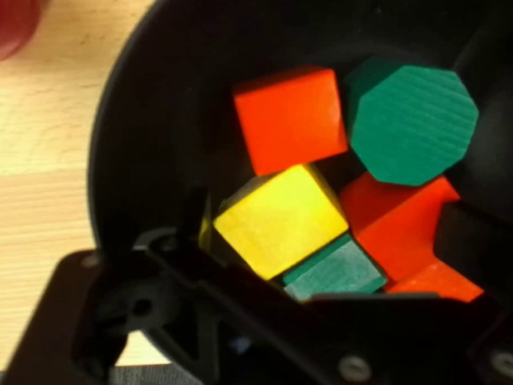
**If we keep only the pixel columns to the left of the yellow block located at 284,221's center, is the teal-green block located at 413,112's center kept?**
No

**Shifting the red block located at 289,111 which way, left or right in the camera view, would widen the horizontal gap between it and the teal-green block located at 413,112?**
Left

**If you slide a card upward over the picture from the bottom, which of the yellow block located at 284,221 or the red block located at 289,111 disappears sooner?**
The yellow block

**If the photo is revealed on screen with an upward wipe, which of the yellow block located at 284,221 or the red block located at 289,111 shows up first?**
The yellow block

